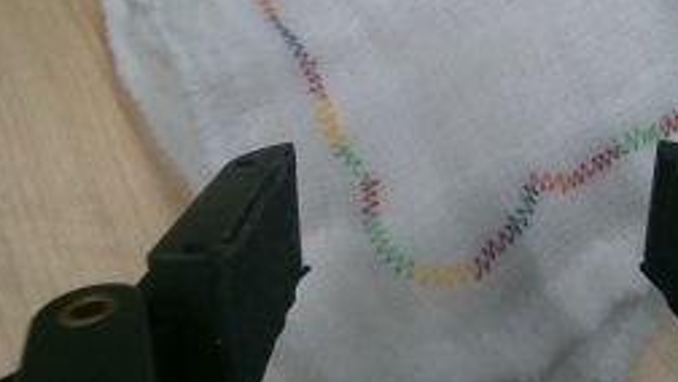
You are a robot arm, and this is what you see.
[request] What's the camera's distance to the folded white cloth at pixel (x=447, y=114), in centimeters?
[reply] 15 cm
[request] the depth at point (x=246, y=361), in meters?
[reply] 0.07 m
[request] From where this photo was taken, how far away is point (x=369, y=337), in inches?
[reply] 5 in
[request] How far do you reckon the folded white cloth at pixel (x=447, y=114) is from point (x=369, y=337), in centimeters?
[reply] 6 cm
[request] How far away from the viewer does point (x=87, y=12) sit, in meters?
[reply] 0.17 m
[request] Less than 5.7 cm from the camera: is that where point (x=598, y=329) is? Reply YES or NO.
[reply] NO
